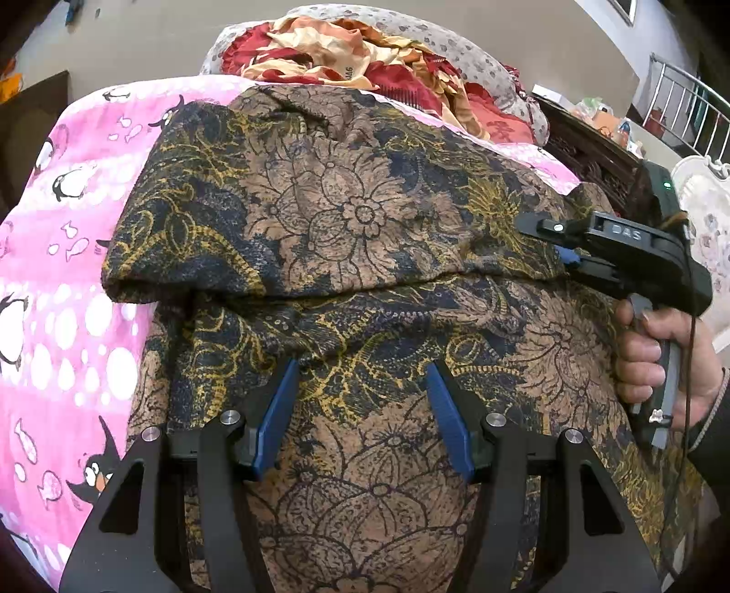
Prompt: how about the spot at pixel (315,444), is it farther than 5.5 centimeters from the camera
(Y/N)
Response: Y

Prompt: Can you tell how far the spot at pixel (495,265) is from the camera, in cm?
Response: I'd estimate 18 centimeters.

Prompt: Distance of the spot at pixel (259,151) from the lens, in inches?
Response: The spot at pixel (259,151) sits about 6 inches away.

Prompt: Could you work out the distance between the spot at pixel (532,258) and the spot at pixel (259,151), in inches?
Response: Around 9 inches.

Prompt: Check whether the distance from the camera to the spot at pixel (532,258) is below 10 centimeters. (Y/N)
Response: N

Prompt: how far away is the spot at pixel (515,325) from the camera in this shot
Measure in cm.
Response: 15 centimeters, roughly.

